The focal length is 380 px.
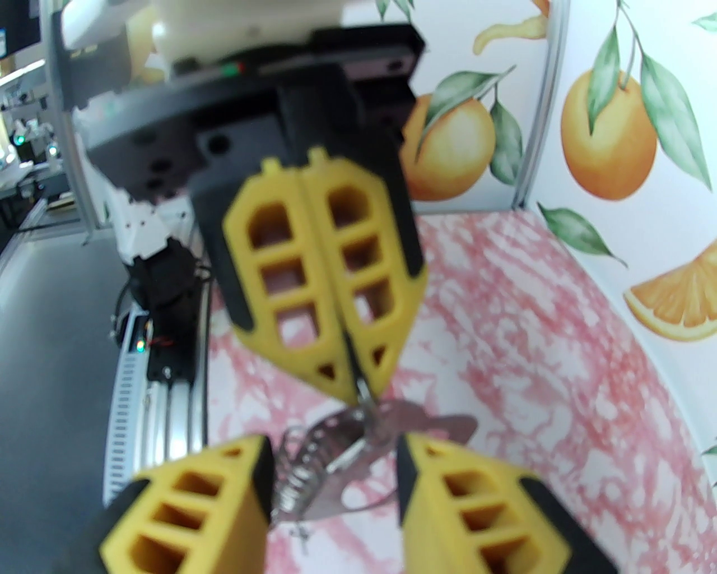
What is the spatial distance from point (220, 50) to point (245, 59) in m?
0.011

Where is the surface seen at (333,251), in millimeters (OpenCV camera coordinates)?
(-1, -4, 89)

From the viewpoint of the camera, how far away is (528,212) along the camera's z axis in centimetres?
84.5

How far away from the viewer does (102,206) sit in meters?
0.667

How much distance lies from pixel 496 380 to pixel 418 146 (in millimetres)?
501

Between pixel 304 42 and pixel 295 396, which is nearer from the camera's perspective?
pixel 304 42

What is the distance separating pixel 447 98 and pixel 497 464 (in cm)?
74.5

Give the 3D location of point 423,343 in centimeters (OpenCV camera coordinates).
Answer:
(12.0, 10.0, 49.8)

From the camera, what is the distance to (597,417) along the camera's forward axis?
38.8 centimetres

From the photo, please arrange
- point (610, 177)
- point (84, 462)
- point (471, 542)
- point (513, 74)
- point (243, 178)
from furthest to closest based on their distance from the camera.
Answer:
point (513, 74) > point (610, 177) > point (84, 462) > point (243, 178) > point (471, 542)

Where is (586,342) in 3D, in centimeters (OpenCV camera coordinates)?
(40.7, 11.6, 49.3)

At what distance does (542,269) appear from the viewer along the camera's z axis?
628mm

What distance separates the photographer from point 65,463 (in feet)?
1.038

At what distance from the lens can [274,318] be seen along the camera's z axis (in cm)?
8.7

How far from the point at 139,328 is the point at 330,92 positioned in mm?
524

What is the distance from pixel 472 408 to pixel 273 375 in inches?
10.00

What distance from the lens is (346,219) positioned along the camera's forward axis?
0.104 metres

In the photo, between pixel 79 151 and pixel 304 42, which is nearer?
pixel 304 42

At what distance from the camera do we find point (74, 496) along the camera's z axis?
28.6 centimetres

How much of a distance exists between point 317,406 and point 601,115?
0.732m

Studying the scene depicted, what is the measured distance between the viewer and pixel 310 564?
275 millimetres

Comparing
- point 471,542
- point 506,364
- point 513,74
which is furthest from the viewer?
point 513,74

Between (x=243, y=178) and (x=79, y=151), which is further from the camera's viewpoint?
(x=79, y=151)
